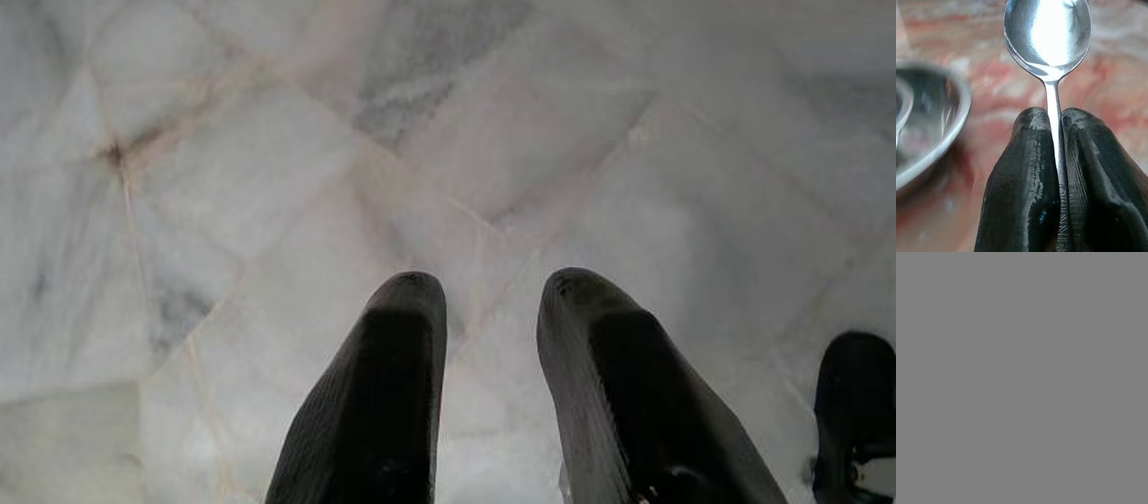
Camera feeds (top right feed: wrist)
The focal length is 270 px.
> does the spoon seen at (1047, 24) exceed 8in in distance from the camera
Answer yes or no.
no
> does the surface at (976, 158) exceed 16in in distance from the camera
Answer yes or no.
no
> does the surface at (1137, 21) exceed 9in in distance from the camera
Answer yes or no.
yes
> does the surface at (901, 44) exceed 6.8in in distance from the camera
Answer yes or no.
yes
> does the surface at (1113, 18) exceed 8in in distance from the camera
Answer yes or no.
yes
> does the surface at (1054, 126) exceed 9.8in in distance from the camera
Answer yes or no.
no
